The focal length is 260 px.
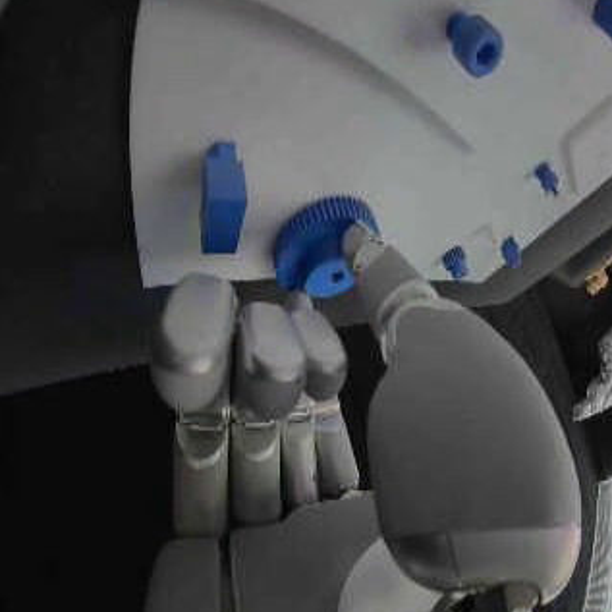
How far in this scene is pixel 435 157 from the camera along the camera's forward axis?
0.377ft

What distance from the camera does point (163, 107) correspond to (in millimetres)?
69

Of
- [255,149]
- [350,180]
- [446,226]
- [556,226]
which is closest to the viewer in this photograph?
[255,149]

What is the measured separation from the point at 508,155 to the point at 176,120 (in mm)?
169

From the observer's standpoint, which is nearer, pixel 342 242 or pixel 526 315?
pixel 342 242

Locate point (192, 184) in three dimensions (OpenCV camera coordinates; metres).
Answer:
(-0.045, -0.038, 0.094)

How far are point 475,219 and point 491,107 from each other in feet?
0.335

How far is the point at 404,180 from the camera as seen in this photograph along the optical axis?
0.124m

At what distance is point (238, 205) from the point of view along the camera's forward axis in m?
0.076

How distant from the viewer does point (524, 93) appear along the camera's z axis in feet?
0.261

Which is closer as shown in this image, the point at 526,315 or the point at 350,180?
the point at 350,180

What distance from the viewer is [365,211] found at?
0.129m

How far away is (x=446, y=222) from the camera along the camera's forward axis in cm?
16.8

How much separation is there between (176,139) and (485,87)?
118 mm

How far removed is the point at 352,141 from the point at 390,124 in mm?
17

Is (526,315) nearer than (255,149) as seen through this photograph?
No

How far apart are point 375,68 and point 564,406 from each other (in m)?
2.329

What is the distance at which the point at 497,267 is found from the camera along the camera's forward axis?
29.2cm

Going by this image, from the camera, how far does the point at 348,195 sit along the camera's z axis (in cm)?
12.5

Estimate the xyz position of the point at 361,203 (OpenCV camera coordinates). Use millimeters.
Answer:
(27, -42, 128)

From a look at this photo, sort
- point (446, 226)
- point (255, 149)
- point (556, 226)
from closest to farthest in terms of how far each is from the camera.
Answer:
point (255, 149) < point (446, 226) < point (556, 226)

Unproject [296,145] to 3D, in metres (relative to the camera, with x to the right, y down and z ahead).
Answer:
(-0.005, -0.049, 0.096)

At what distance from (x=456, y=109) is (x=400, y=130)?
2.5 cm
